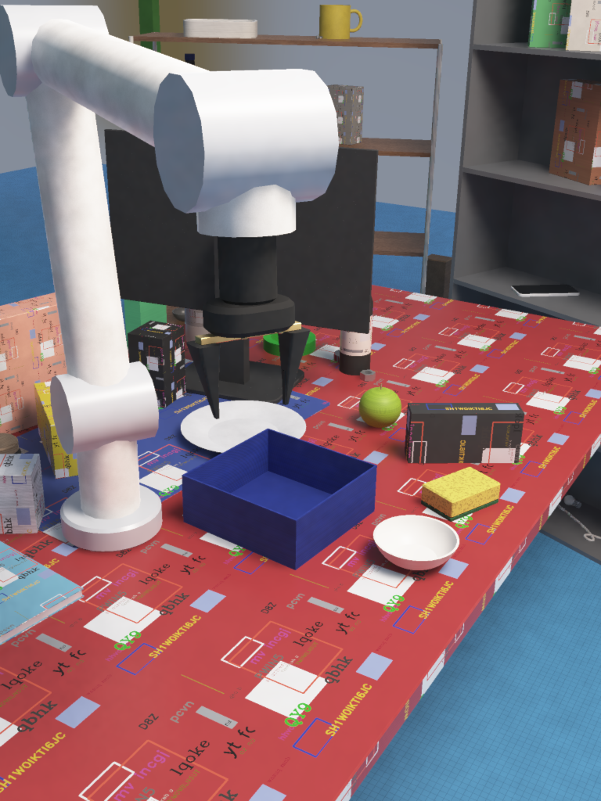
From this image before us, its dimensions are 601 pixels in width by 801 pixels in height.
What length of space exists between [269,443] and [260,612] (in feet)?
1.157

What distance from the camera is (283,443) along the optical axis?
1.411 metres

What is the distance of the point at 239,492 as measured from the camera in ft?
4.551

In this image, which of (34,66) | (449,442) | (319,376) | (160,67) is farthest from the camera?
(319,376)

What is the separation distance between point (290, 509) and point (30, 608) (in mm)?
392

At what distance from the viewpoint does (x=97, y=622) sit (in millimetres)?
1107

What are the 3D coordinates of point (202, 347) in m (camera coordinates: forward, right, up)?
(0.754, -0.078, 0.042)

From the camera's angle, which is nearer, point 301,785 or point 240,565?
point 301,785

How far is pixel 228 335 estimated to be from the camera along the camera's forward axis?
75.6cm

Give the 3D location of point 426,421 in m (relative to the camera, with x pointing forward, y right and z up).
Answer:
(1.457, 0.194, -0.032)

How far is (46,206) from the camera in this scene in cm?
114.9

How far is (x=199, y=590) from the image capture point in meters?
1.167

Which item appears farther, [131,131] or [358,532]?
[358,532]

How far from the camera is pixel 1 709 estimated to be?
97.2cm

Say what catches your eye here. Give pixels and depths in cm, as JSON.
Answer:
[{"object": "nut", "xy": [367, 375], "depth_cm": 178.4}]

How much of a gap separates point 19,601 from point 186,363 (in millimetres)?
808

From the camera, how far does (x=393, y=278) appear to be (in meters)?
4.586

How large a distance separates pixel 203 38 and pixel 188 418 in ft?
4.788
